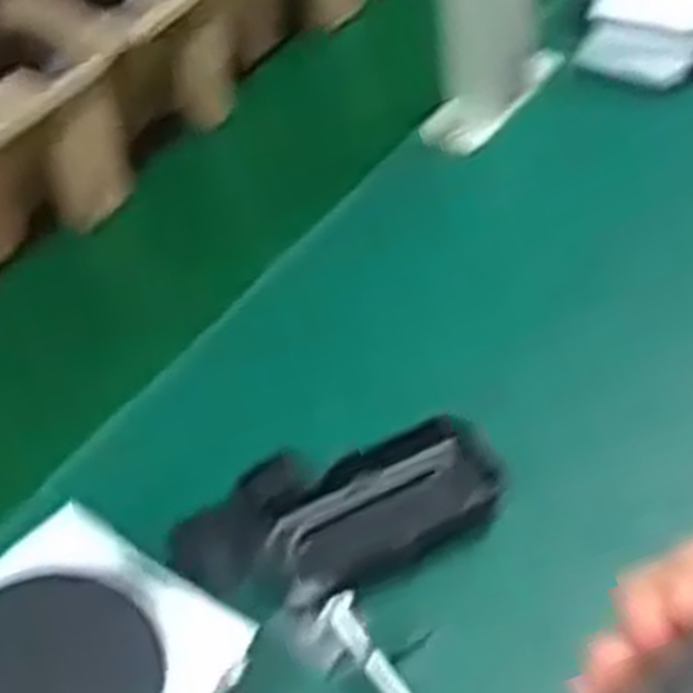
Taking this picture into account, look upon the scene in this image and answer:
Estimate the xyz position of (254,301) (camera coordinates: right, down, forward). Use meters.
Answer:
(-0.053, -0.026, 0.706)

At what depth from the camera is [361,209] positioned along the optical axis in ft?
2.382

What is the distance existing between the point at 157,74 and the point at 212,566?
1.018ft

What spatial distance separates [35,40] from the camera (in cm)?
72.2

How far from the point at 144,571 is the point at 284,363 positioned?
223mm

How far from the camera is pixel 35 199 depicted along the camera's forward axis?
2.368 feet

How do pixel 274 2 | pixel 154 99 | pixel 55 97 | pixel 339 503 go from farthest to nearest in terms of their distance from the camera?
pixel 274 2 > pixel 154 99 > pixel 55 97 > pixel 339 503

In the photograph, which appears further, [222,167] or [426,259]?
[222,167]

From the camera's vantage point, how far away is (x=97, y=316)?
2.550 ft

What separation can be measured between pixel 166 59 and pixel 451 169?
18.1 centimetres

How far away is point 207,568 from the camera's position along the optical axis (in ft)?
1.859

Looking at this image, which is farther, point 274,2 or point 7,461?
point 274,2

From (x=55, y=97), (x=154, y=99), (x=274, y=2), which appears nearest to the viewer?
(x=55, y=97)

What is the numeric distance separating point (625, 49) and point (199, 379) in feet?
1.095

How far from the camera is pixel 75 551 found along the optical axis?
0.507 metres

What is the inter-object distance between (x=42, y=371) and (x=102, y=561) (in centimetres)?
26.2

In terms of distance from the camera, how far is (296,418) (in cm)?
70.0

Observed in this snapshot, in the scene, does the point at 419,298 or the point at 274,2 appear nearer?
the point at 419,298

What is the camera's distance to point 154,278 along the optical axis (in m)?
0.795

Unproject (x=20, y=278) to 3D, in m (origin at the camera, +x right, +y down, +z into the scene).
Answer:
(-0.206, -0.043, 0.776)

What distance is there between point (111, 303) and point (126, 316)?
0.013 meters

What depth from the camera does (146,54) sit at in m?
0.703

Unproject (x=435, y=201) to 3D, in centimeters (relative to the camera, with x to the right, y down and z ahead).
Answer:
(5.2, -8.5, 72.6)
